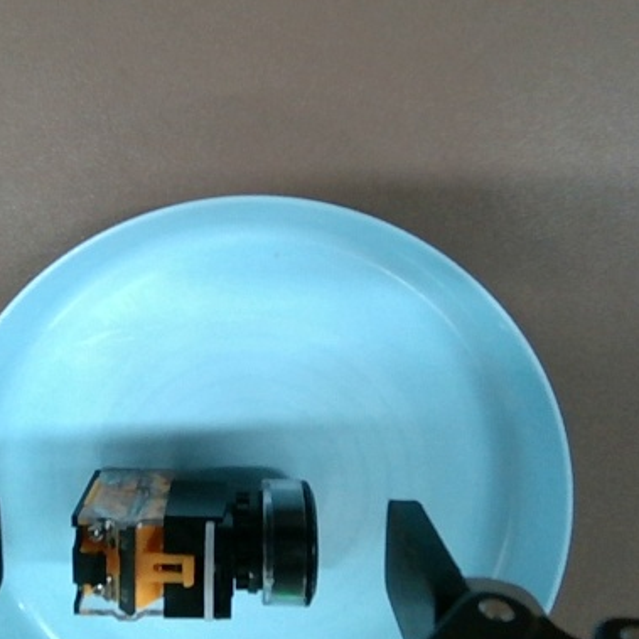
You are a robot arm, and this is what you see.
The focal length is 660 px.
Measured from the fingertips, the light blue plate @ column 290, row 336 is 0.063 meters away.
